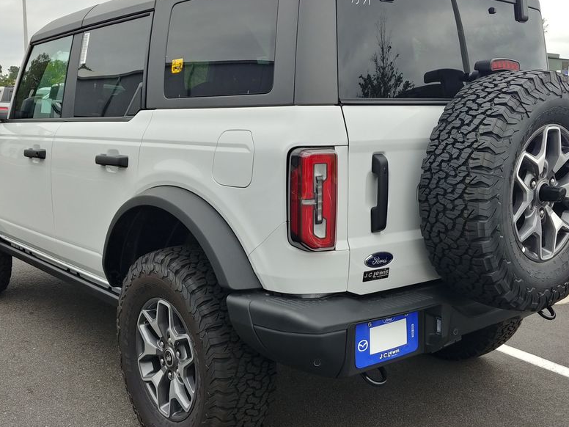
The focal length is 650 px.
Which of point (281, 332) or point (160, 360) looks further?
point (160, 360)

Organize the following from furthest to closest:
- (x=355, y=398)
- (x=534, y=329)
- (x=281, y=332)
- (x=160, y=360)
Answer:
(x=534, y=329) → (x=355, y=398) → (x=160, y=360) → (x=281, y=332)

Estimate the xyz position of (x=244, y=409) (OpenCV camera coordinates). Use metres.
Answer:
(-0.15, 0.75, 2.48)

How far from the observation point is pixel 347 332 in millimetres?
2223

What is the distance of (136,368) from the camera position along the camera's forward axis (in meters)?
2.89

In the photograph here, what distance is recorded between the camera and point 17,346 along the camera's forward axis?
393 cm

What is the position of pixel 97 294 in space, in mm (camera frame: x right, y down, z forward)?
(-974, 423, 3384)

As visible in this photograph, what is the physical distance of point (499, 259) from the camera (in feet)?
7.40

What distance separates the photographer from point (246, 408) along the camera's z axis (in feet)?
8.15

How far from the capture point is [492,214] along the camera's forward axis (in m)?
2.21

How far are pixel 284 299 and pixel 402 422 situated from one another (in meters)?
1.18

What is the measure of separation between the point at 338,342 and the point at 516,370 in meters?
1.94

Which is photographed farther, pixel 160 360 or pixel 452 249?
pixel 160 360

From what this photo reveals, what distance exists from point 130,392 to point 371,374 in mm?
1110

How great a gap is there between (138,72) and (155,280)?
42.1 inches

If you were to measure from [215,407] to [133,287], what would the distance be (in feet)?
2.18

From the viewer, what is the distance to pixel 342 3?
7.84ft

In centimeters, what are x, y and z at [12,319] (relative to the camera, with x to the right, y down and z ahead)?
(-186, 72, 442)

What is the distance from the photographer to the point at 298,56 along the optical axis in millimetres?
2309

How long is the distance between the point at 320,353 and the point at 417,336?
446 millimetres

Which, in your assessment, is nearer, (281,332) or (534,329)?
(281,332)

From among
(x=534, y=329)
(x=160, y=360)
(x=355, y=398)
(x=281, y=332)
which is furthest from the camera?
(x=534, y=329)

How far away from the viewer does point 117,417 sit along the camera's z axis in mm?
3078
